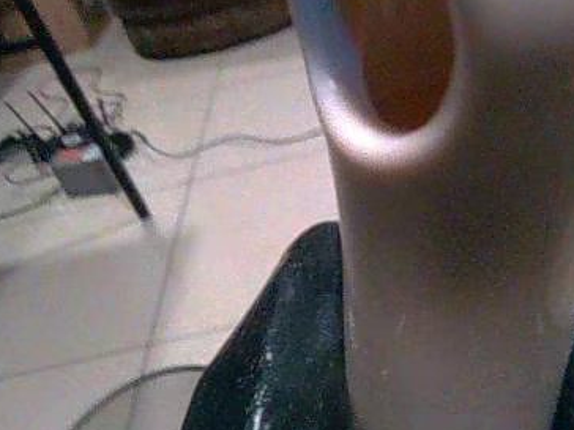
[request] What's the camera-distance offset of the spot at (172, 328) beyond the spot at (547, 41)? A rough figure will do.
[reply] Approximately 1096 millimetres.
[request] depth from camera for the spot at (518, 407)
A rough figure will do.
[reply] Approximately 56 millimetres.
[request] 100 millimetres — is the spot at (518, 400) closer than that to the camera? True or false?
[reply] True.
